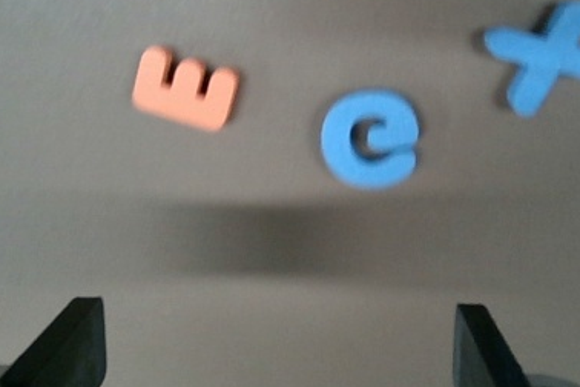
Q1. Is the breadth of the blue letter at (390,119) smaller than 61mm? (yes/no)
A1. Yes

Q2. What's the depth of the orange letter at (178,100) in this frame? In mm, please.
A2. 194

Q3. I want to know how far the blue letter at (390,119) is from the camera. In mm, please.
A3. 194

